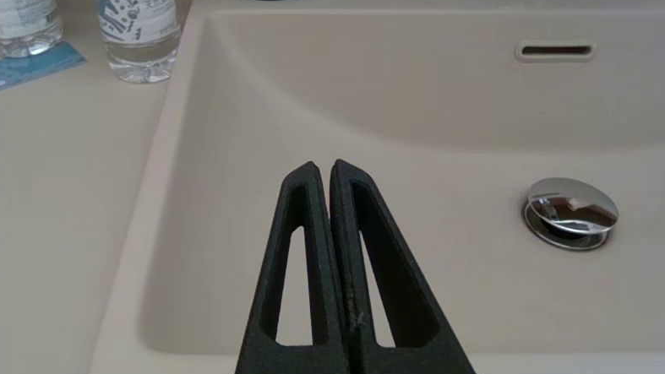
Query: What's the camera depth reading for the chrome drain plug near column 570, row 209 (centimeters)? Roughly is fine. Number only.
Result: 44
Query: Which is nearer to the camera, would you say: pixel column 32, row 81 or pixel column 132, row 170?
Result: pixel column 132, row 170
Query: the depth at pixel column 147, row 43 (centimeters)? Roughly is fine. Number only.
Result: 42
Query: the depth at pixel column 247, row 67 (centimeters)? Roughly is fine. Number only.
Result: 45
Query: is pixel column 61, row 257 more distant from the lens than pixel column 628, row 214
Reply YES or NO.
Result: NO.
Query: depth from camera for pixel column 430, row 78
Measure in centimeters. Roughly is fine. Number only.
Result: 48
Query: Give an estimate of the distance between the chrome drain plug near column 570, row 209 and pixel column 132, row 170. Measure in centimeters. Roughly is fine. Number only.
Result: 33
